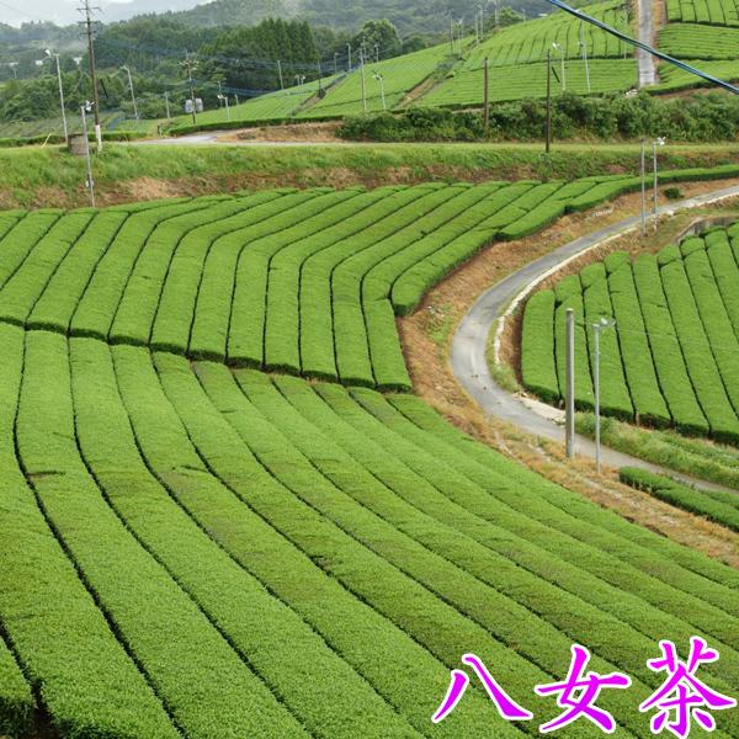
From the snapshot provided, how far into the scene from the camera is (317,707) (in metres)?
18.1

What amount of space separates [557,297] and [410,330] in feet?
35.9

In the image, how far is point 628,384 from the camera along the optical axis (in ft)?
167

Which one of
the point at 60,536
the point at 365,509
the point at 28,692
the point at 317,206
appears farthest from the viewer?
the point at 317,206

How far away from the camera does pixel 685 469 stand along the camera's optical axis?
4188 cm

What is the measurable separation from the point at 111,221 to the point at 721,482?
3724 centimetres

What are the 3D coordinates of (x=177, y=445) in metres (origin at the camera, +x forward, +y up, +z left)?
(33.00, -2.34, 5.92)

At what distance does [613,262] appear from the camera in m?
69.6

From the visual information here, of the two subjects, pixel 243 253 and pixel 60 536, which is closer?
pixel 60 536

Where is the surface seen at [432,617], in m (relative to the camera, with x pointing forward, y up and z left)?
(22.53, -5.24, -1.34)

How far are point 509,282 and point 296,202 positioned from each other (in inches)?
619

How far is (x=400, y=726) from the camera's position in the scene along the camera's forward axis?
17.7 meters

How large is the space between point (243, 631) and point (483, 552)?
28.5 ft

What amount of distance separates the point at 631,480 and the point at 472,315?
75.6ft

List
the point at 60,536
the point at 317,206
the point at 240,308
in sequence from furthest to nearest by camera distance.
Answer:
the point at 317,206
the point at 240,308
the point at 60,536

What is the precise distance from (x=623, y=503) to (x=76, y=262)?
30445 millimetres

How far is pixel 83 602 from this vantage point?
67.8 ft

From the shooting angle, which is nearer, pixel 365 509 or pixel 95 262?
pixel 365 509

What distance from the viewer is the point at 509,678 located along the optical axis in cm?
2002

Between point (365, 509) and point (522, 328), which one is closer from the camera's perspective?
point (365, 509)

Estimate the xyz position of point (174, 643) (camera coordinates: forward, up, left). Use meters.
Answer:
(19.61, -5.04, 3.59)

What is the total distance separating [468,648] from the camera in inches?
835

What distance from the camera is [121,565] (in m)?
22.7
